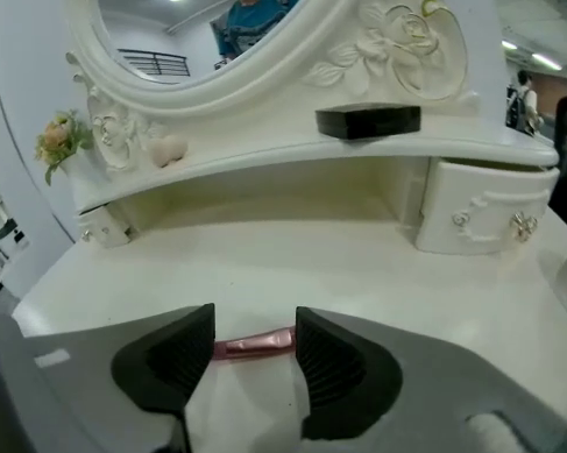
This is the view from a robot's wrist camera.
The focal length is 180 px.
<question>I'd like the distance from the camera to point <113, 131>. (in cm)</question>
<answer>21.1 cm</answer>
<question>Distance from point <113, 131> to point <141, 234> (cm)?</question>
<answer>21.4 cm</answer>
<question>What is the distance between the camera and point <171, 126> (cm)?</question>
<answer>22.3 cm</answer>
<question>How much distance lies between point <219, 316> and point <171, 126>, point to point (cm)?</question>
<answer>28.6 cm</answer>
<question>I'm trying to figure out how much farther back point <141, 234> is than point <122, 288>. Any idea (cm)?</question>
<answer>9.3 cm</answer>
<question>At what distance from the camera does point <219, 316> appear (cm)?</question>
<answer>11.9 cm</answer>
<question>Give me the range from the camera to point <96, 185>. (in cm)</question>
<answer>28.7 cm</answer>
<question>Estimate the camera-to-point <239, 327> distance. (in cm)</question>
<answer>11.1 cm</answer>
